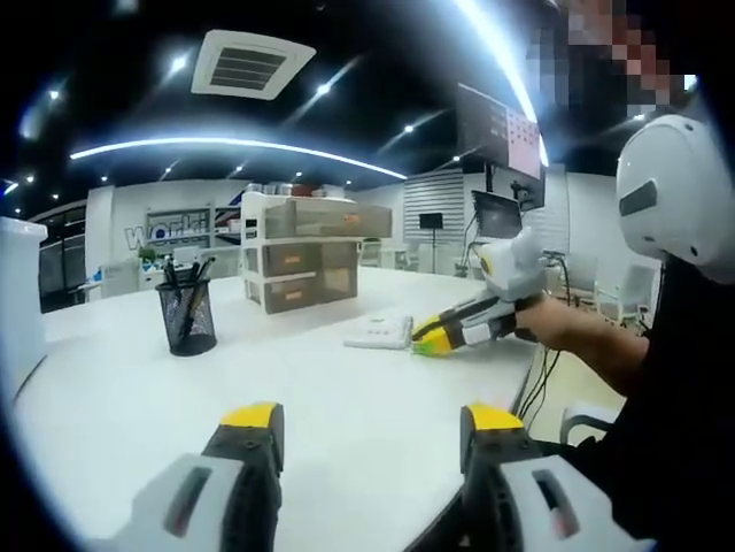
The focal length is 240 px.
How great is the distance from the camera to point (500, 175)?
13.443ft

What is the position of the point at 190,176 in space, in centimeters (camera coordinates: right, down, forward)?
(-390.2, -247.1, 364.4)

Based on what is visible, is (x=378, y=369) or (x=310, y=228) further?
(x=310, y=228)

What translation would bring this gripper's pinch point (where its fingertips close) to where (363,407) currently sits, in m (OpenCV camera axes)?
(-0.005, 0.049, 0.068)

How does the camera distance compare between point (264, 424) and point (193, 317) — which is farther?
point (193, 317)

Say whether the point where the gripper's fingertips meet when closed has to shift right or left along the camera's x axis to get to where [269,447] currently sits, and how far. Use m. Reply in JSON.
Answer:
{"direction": "left", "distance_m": 0.034}

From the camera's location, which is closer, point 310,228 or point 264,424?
point 264,424

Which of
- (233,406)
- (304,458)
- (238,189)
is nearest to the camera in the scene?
(304,458)

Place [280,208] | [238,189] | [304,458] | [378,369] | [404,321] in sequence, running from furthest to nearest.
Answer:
1. [238,189]
2. [404,321]
3. [280,208]
4. [378,369]
5. [304,458]

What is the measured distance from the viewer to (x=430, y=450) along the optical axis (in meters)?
0.139

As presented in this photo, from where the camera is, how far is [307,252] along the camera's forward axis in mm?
460

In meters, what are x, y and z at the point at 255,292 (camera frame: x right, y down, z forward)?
(-0.252, 0.002, 0.482)

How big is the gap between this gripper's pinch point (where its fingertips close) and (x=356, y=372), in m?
0.134

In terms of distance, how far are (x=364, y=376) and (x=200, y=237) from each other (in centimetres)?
524.5

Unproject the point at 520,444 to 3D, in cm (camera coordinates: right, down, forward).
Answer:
(5.5, 5.7, 6.4)

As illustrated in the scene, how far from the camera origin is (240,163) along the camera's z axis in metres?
3.901

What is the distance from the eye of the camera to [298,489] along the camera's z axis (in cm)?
10.4

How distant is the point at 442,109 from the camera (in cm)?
262.9

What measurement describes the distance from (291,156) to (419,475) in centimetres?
517.4

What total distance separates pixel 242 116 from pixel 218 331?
3.561m

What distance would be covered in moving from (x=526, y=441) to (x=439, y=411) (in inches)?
4.96

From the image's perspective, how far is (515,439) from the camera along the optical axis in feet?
0.222

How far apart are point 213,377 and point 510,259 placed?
360 millimetres

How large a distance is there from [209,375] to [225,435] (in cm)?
20.3

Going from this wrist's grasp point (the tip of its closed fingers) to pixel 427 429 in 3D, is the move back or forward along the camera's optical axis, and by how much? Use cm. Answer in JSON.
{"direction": "forward", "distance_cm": 3.7}

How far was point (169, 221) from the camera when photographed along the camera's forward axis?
3.479 m

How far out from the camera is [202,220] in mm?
3960
